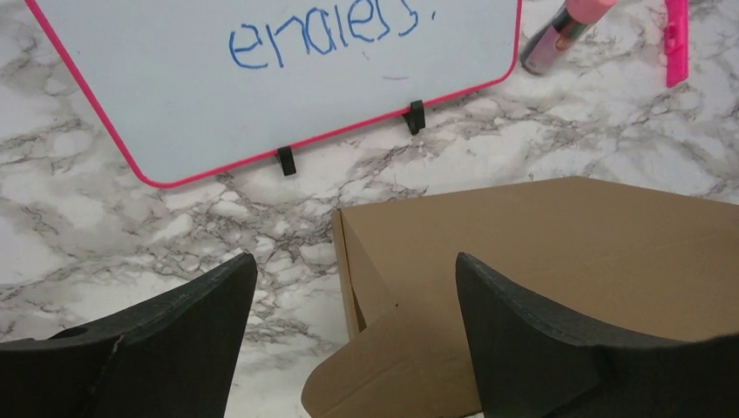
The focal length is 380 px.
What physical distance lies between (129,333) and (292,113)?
31.8cm

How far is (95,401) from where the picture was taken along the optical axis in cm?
6.2

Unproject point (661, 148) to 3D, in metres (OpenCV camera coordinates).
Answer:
(0.383, -0.086, 0.495)

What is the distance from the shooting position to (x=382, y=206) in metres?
0.337

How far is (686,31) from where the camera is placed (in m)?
0.520

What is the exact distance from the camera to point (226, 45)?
0.313 metres

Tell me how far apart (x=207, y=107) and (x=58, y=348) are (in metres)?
0.317

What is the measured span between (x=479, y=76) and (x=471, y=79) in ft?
0.038

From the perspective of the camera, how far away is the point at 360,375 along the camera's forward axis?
6.38 inches

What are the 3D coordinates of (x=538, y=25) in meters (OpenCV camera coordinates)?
(0.226, -0.257, 0.512)

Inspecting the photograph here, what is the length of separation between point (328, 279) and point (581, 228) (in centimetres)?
23.4

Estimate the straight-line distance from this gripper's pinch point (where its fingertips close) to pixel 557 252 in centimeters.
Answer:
14.1

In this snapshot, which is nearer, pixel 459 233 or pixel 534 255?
pixel 534 255

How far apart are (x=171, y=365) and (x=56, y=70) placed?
17.85 inches

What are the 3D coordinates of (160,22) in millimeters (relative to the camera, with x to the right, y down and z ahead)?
(-163, -147, 287)

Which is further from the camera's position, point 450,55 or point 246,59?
point 450,55

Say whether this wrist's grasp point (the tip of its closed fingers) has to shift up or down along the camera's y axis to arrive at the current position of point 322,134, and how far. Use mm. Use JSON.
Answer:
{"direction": "up", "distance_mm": 100}

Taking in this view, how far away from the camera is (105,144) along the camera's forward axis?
37.9 cm

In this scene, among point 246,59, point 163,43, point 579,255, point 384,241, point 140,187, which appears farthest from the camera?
point 140,187

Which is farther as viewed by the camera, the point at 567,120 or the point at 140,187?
the point at 567,120

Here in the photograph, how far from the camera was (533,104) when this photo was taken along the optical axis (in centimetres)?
47.8

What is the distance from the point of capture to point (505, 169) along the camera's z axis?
1.472 feet

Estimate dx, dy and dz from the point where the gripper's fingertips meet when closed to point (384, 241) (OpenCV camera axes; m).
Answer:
(0.015, 0.001, 0.116)

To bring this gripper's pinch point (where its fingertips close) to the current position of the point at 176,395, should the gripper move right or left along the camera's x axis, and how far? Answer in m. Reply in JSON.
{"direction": "left", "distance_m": 0.039}

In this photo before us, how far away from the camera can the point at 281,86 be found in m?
0.348

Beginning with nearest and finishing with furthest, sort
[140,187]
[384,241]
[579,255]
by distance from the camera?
[579,255], [384,241], [140,187]

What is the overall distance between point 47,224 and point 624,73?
0.705 metres
